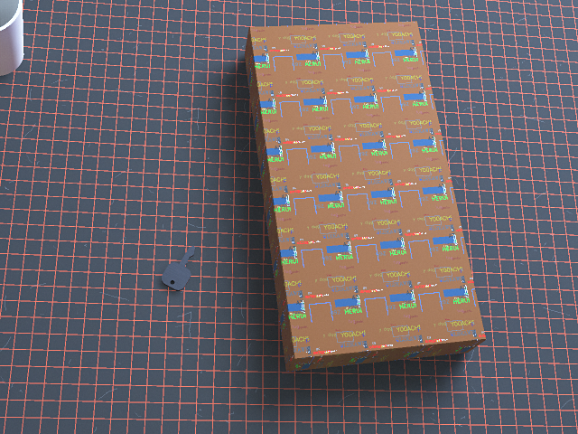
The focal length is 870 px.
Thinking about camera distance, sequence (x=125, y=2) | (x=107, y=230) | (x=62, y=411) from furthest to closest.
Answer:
(x=125, y=2) → (x=107, y=230) → (x=62, y=411)

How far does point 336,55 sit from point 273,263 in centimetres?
21.7

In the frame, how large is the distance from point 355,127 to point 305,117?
1.91 inches

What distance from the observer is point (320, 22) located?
3.072 feet

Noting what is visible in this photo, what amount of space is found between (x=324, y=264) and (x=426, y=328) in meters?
0.11

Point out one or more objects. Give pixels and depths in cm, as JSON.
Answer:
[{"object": "key", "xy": [178, 272], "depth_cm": 80.7}, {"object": "box", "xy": [358, 196], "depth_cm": 80.8}]

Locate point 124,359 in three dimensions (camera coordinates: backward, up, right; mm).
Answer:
(-774, -127, -147)

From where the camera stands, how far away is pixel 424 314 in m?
0.77

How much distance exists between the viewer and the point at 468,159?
0.90m

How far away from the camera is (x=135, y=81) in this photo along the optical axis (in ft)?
2.88

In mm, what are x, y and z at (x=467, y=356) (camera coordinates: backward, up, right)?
(-819, -131, 168)

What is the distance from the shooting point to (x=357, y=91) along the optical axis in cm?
85.0

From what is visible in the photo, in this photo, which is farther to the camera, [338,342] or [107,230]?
[107,230]

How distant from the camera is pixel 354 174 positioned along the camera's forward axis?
816 millimetres

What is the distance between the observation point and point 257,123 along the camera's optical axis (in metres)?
0.85

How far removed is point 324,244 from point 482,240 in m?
0.18

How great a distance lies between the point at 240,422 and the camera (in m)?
0.77

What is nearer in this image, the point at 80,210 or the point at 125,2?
the point at 80,210
